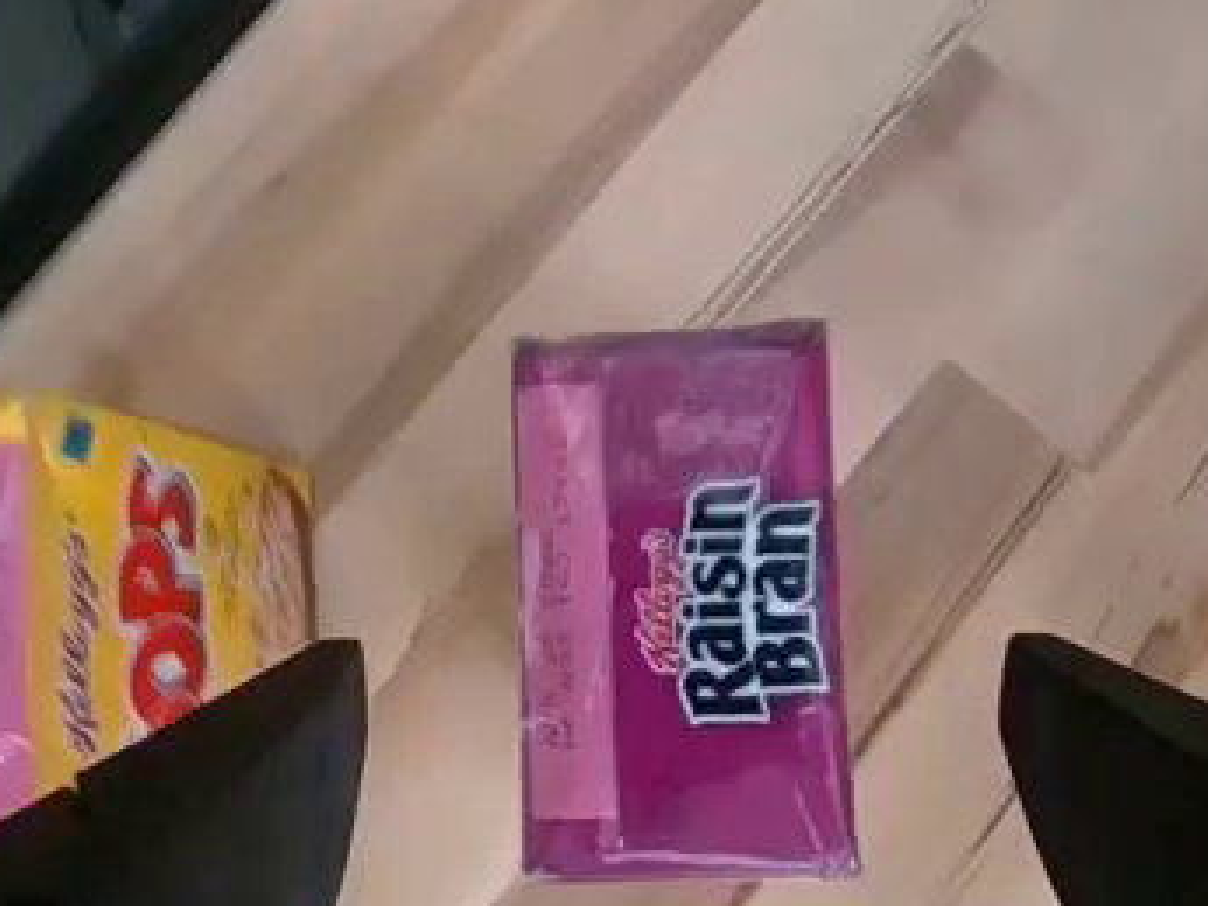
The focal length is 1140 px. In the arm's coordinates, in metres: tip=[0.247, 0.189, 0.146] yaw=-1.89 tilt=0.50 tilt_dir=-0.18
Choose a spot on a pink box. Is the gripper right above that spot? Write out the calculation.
Pink box: pixel (681, 599)
Where the gripper would land: (697, 673)
Gap right in the image ≈ -0.003 m
Gap up in the image ≈ 0.009 m
Image right, in the arm's axes = (cos(yaw), sin(yaw)) = (cos(-1.89), sin(-1.89)) = (-0.314, -0.949)
Image up, in the arm's axes = (-sin(yaw), cos(yaw)) = (0.949, -0.314)
Move = gap right * image right + gap up * image up = -0.003 * (-0.314, -0.949) + 0.009 * (0.949, -0.314) = (0.009, 0.000) m
Target = tip + move = (0.247, 0.189) + (0.009, 0.000) = (0.256, 0.189) m
Length of the move = sqrt(0.009^2 + 0.000^2) = 0.009 m
Lined up (within 0.02 m)? 0.009 < 0.02, so yes
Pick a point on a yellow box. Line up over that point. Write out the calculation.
Yellow box: pixel (26, 645)
Where the gripper would land: (697, 673)
Gap right in the image ≈ -0.090 m
Gap up in the image ≈ 0.003 m
Image right, in the arm's axes = (cos(yaw), sin(yaw)) = (cos(-1.89), sin(-1.89)) = (-0.314, -0.949)
Image up, in the arm's axes = (-sin(yaw), cos(yaw)) = (0.949, -0.314)
Move = gap right * image right + gap up * image up = -0.090 * (-0.314, -0.949) + 0.003 * (0.949, -0.314) = (0.031, 0.084) m
Target = tip + move = (0.247, 0.189) + (0.031, 0.084) = (0.278, 0.273) m
Length of the move = sqrt(0.031^2 + 0.084^2) = 0.090 m
Lined up to begin with (within 0.02 m)? 0.090 >= 0.02, so no
